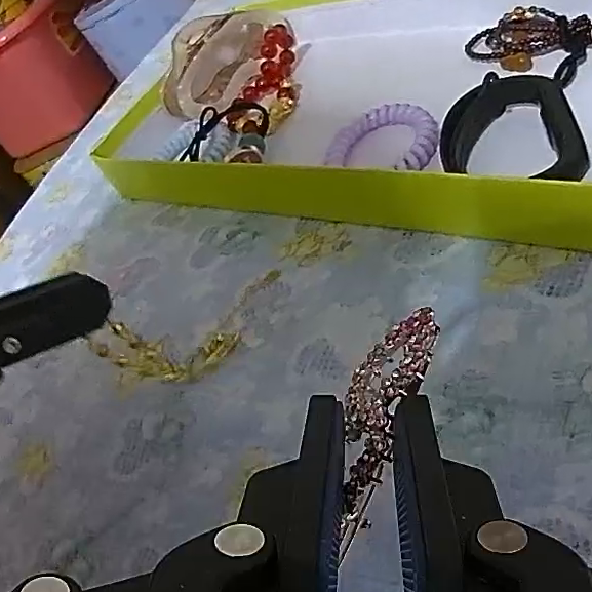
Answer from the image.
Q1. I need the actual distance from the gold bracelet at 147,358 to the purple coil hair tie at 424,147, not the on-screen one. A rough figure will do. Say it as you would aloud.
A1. One hundred forty-four millimetres

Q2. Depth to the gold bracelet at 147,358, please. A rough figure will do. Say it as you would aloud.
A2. Two hundred forty-eight millimetres

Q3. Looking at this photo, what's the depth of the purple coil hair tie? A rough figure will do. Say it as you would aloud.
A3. Two hundred fifty-eight millimetres

